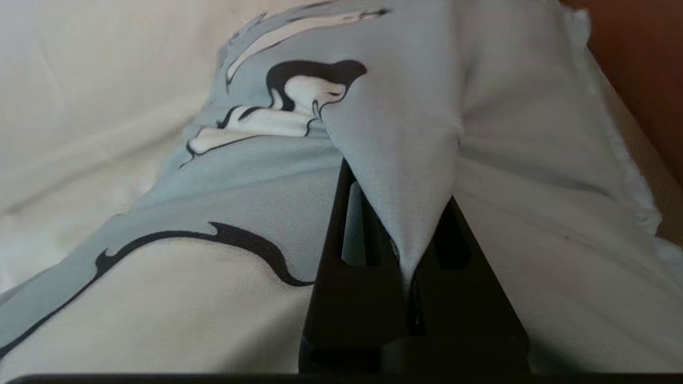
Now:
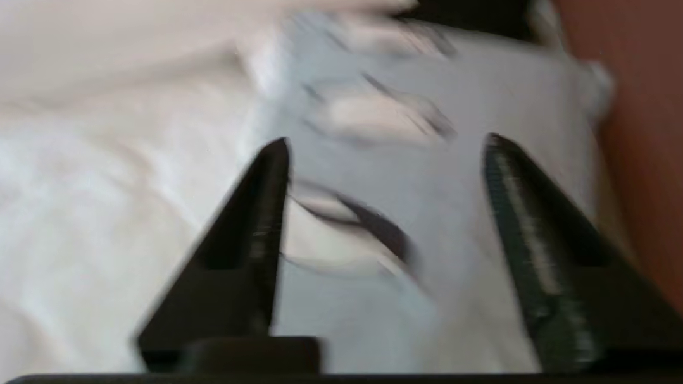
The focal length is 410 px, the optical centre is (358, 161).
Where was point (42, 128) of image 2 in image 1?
out of view
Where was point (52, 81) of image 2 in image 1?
out of view
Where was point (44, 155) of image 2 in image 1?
out of view
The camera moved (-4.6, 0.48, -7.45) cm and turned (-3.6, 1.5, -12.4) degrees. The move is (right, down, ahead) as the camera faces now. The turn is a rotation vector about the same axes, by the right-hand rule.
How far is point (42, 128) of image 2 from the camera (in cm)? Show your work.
In image 1: out of view, so can't triangulate
Estimated depth ≈ 53.9 cm
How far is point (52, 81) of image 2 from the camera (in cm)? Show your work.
In image 1: out of view, so can't triangulate
Estimated depth ≈ 52.8 cm
